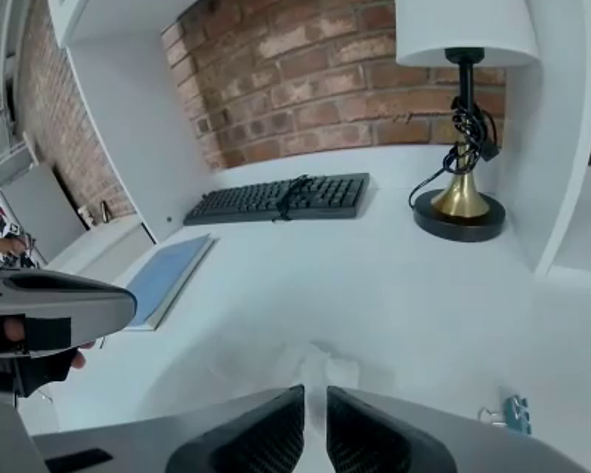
<question>Work out how far the spot at 302,111 is from the camera's viewpoint. I need it in centimetres. Tell me briefly.</question>
<answer>Maybe 50.2 cm.</answer>
<question>The spot at 178,257 to the spot at 452,155, how far, in centimetres? Answer in a sentence.</question>
<answer>It's about 44.6 cm.</answer>
<question>How far apart, point to point, are the spot at 164,147 and the spot at 339,281, in centimetres? Tell me briefly.</question>
<answer>53.7 cm</answer>
<question>So how far away from us is the spot at 164,147 in this picture, in centimetres? Answer in a sentence.</question>
<answer>The spot at 164,147 sits about 51.5 cm away.</answer>
<question>Measure the straight-line distance from the spot at 349,291 to the spot at 508,278. I need it in centimetres. Answer in a sentence.</question>
<answer>They're about 17.3 cm apart.</answer>
<question>Camera-to-spot at 349,291 range, in centimetres? Tell me briefly.</question>
<answer>Estimated at 21.9 cm.</answer>
<question>Give the depth of the spot at 339,281 relative to the camera. I need it in centimetres. Tell me briefly.</question>
<answer>23.6 cm or so.</answer>
<question>distance from camera to the spot at 452,155, in centimetres? Answer in a sentence.</question>
<answer>That's 25.0 cm.</answer>
